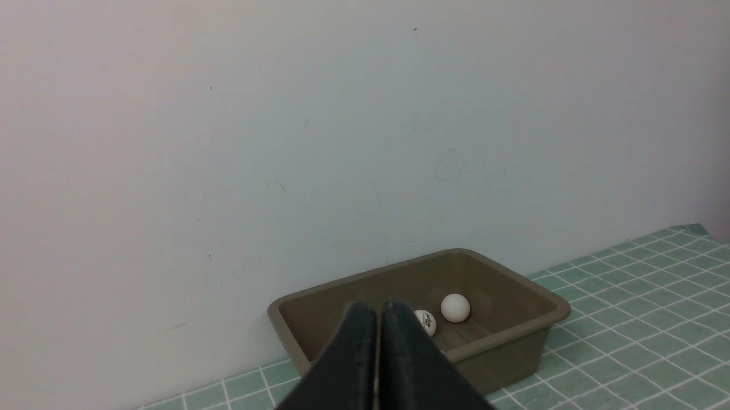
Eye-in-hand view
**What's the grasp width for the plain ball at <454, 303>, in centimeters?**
4.0 cm.

